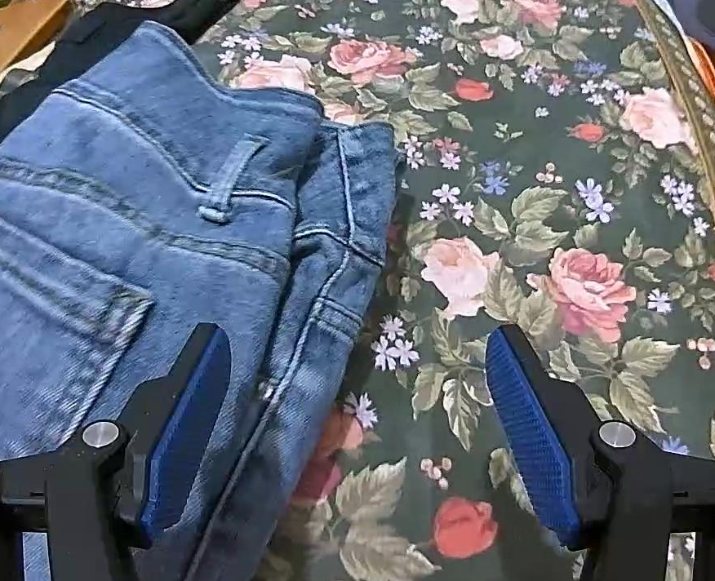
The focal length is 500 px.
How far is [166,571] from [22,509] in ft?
0.208

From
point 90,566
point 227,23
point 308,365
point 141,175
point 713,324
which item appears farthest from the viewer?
point 227,23

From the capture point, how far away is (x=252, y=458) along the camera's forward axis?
0.144m

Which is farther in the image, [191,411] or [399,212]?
[399,212]

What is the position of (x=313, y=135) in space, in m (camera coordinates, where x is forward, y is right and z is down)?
(0.223, -0.020, -0.071)

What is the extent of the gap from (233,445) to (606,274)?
20.5 centimetres

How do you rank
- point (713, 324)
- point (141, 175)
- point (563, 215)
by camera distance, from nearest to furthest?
point (141, 175) < point (713, 324) < point (563, 215)

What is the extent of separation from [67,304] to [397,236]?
6.78 inches

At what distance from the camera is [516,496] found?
0.596ft

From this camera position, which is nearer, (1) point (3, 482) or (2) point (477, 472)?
(1) point (3, 482)

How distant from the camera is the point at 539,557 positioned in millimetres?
164

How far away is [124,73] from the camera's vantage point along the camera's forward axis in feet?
0.705

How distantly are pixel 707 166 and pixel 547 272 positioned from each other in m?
0.147

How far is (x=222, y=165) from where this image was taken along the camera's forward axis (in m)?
0.202

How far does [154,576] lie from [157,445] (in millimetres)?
66

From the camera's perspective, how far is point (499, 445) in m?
0.198

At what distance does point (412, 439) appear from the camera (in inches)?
7.66

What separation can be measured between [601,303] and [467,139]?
0.138 metres

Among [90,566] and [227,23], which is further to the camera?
[227,23]

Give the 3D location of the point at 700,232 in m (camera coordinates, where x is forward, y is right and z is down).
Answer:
(0.250, 0.206, -0.027)

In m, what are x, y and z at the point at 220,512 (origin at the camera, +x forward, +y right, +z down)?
(0.131, -0.038, 0.065)

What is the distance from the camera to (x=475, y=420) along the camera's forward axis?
0.204 metres

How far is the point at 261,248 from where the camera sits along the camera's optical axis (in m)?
0.179
